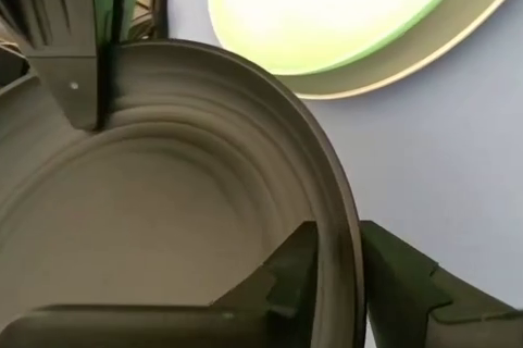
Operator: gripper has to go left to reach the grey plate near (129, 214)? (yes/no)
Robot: yes
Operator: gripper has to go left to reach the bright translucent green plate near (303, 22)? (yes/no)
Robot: yes
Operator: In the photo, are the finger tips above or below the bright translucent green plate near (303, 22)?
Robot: below
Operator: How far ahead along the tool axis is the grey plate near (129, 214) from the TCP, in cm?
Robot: around 3.2cm
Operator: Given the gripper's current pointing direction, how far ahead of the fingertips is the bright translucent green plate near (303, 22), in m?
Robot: around 0.189m
